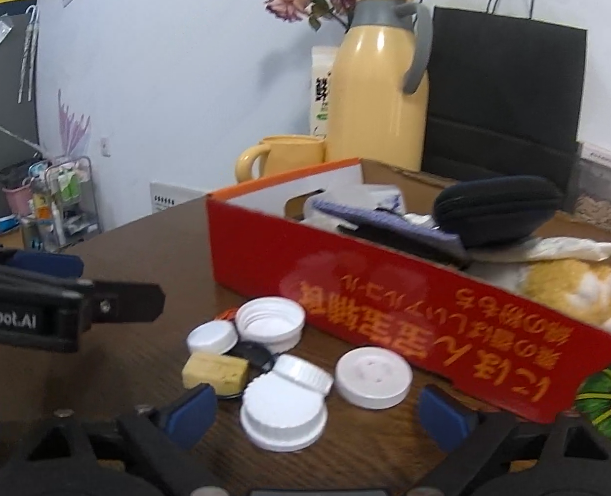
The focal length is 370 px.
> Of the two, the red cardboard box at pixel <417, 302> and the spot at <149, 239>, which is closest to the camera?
I'd say the red cardboard box at pixel <417, 302>.
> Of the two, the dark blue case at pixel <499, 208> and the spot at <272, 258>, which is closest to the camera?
I'd say the dark blue case at pixel <499, 208>.
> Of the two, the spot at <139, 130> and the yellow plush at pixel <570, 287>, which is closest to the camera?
I'd say the yellow plush at pixel <570, 287>.
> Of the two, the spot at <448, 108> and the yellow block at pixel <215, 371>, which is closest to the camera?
I'd say the yellow block at pixel <215, 371>.
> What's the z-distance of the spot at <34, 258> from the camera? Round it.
The depth is 18 cm.
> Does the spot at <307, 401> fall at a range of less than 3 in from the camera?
Nope.
